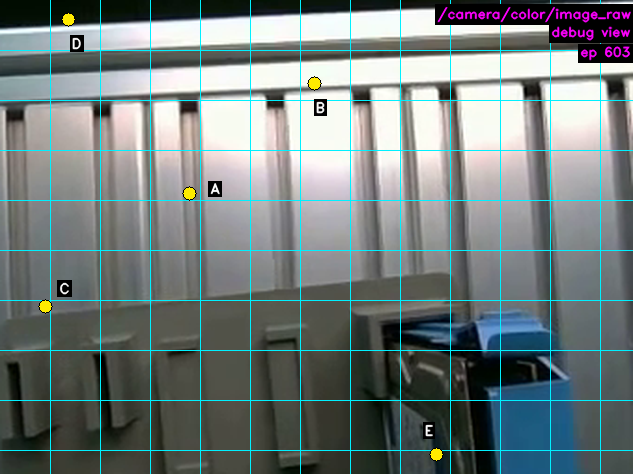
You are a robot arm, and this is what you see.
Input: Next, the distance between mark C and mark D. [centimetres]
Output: 91.4 cm
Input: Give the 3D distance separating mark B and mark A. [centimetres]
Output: 7.6 cm
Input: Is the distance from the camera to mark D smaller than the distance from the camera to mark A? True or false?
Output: False
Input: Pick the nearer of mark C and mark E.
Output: Mark E
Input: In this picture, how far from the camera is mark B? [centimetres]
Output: 34.2 cm
